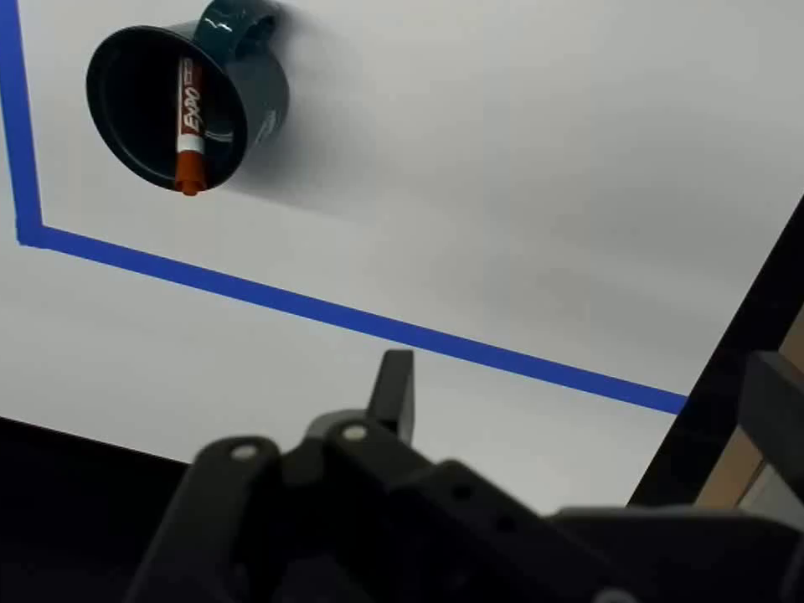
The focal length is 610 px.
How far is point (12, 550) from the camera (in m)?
1.090
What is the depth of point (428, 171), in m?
0.485
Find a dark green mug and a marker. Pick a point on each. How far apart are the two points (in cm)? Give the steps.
Dark green mug: at (224, 40), depth ~ 37.6 cm
Marker: at (190, 182), depth ~ 39.6 cm
Offset across the image ~ 8.8 cm
Depth offset = 39.6 - 37.6 = 2.0 cm
Straight-line distance = sqrt(offset across the image**2 + depth offset**2) = sqrt(8.8**2 + 2.0**2) = 9.0 cm
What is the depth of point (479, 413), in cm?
60.4
